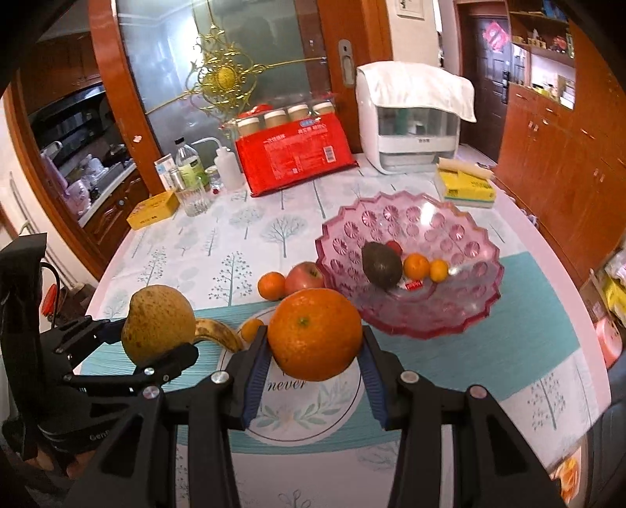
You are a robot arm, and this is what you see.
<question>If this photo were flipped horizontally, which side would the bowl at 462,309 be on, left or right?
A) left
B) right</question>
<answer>A</answer>
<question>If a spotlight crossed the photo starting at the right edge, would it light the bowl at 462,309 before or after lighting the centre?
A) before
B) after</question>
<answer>A</answer>
